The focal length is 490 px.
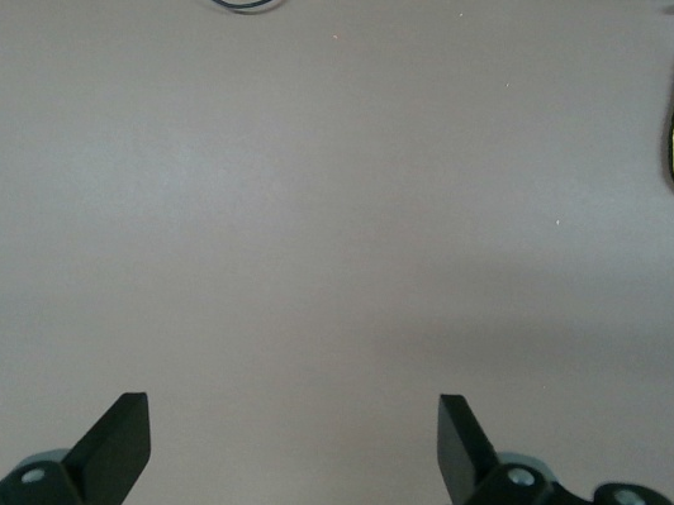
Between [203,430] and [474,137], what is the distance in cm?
50.4

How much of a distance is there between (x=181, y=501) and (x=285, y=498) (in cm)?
13.6

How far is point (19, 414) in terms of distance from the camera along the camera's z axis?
63.0 cm

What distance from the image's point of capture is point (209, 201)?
610 mm

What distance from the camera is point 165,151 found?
1.991ft

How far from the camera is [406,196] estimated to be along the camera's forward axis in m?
0.607

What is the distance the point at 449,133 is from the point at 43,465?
22.37 inches

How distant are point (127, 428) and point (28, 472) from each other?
31 mm

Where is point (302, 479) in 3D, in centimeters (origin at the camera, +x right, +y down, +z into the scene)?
(-4.5, 28.9, 63.2)

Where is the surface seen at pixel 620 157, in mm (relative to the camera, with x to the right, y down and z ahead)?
(347, -117, 604)

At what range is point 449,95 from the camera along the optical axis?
1.969 feet

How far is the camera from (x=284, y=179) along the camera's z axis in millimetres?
607

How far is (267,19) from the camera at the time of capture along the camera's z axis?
0.596 meters

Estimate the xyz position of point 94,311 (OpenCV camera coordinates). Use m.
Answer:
(-0.311, 0.076, 0.621)

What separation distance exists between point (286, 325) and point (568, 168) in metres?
0.398

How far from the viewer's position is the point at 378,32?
0.596 meters

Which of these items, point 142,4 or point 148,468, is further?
point 148,468

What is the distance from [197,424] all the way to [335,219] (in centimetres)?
31.6

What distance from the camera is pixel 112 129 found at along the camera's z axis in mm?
606
